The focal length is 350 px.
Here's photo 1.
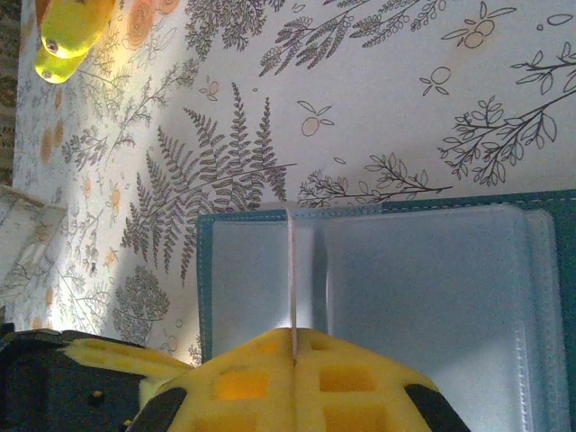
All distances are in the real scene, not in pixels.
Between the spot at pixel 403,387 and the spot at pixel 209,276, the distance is 13 centimeters.
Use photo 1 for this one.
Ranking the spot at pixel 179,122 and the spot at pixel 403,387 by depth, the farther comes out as the spot at pixel 179,122.
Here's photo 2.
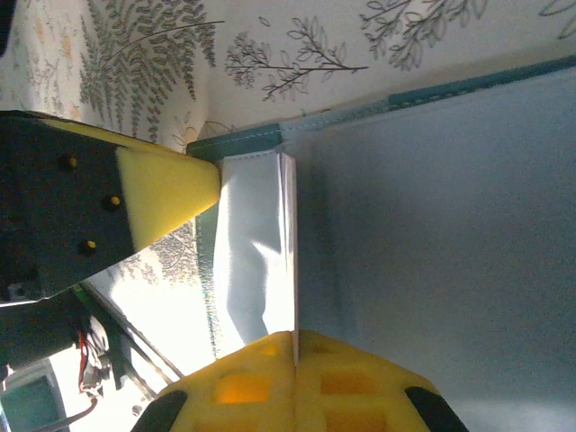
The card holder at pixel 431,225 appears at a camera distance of 9 centimeters.
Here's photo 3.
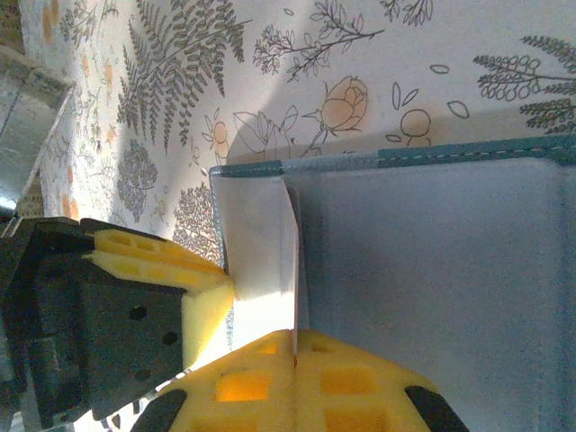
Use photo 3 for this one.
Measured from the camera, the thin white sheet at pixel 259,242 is 15 centimeters away.
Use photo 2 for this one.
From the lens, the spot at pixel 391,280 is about 10 centimeters away.
